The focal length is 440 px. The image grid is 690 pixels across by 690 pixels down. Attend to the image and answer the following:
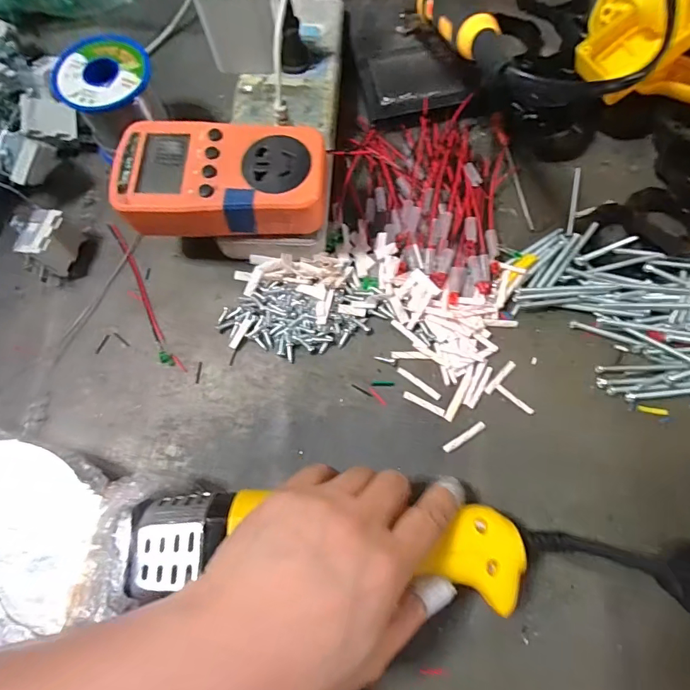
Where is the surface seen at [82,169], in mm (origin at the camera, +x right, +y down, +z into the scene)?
(-215, -144, 358)

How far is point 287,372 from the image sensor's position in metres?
0.293

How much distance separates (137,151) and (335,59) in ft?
0.553

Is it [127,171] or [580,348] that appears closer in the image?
[127,171]

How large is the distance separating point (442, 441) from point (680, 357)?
0.160 m

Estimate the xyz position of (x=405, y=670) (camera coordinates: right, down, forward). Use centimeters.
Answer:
(3.3, 17.8, 23.9)

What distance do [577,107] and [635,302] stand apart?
0.159 m

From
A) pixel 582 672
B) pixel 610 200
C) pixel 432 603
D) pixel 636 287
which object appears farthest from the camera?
pixel 610 200

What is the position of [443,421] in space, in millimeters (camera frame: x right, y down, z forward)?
(62, 48, 277)

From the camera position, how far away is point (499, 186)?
329 mm

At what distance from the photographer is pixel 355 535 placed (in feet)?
0.618

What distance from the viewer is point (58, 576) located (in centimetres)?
22.3

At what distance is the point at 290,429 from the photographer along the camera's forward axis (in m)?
0.280

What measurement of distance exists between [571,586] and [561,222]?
239 mm

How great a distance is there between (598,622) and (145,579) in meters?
0.242

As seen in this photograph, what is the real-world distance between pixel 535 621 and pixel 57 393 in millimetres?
328

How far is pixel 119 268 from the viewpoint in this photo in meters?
0.319

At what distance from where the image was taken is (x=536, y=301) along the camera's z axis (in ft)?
0.982

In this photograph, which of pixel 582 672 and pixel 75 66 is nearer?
pixel 582 672

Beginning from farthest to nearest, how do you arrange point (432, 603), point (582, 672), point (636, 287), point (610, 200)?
point (610, 200) → point (636, 287) → point (582, 672) → point (432, 603)

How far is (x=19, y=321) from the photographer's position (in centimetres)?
30.9

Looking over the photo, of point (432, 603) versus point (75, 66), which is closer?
point (432, 603)

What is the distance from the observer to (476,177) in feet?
1.044
